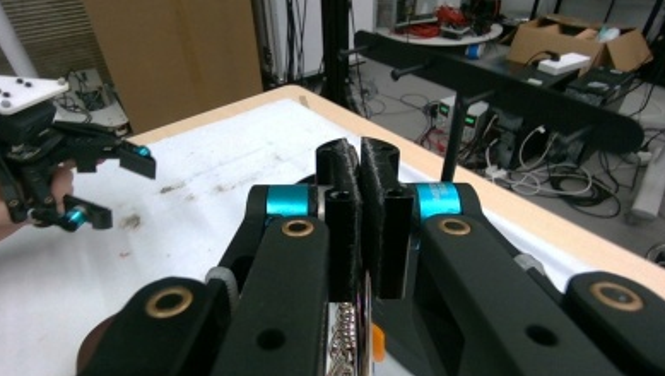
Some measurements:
What's the camera's distance to pixel (122,23), in cm? Tell me briefly. Depth: 157 centimeters.
How much is the distance from pixel (525,156) to pixel (105,156), in cm? Answer in a sentence. It comes to 162 centimeters.
Does the camera see pixel (498,115) from a shorter distance than pixel (535,47)? yes
Roughly how far is pixel (498,115) from pixel (122,23) in the actual scene, in cm? Tell me briefly. Just about 164 centimeters.
